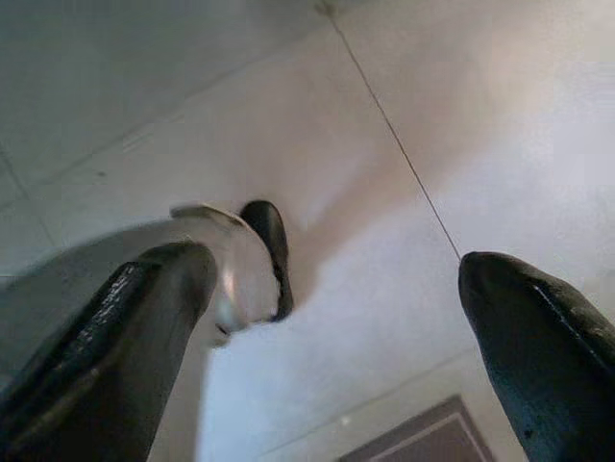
What distance is there between the spot at pixel (560, 171) and the spot at pixel (518, 279)?
A: 631 mm B: 2757 mm C: 1687 mm D: 1032 mm
A
How far away does the spot at pixel (440, 191) sit from the point where this was shot?
A: 601 mm B: 1143 mm C: 2174 mm
A
checking depth order, the spot at pixel (318, 112) or the spot at pixel (518, 279) nearer the camera?
A: the spot at pixel (518, 279) B: the spot at pixel (318, 112)
A
Please report the distance between the lens and the spot at pixel (338, 345).
A: 633 mm B: 1196 mm C: 335 mm D: 178 mm
A
In the actual world, the spot at pixel (338, 345) is how far from the spot at pixel (440, 191)?
A: 292 mm B: 581 mm
A
From the spot at pixel (265, 420), how far is the spot at pixel (318, 112)?
A: 505 mm B: 328 mm
A
How far away does the spot at pixel (404, 34) sit from the point where this was shot?
A: 582 mm B: 831 mm
A
